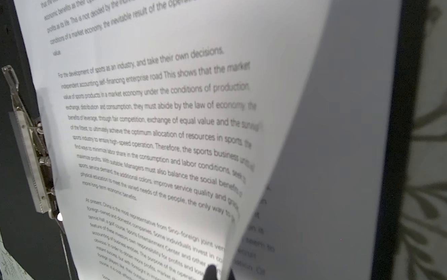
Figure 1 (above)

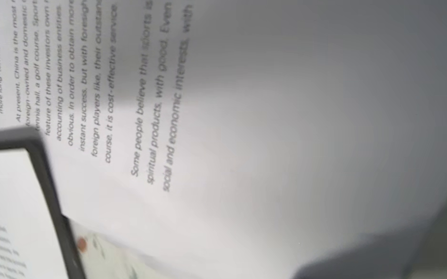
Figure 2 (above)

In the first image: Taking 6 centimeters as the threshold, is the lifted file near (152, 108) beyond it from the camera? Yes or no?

Yes

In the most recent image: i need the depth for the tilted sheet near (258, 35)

8.5 centimeters or so.

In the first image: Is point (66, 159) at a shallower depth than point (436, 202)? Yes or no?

No

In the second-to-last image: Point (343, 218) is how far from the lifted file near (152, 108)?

I get 9.0 centimeters.

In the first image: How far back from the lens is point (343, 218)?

The camera is 7.5 centimeters from point (343, 218).

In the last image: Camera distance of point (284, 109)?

Roughly 9.0 centimeters.

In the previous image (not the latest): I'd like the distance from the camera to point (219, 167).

Its depth is about 9.7 centimeters.

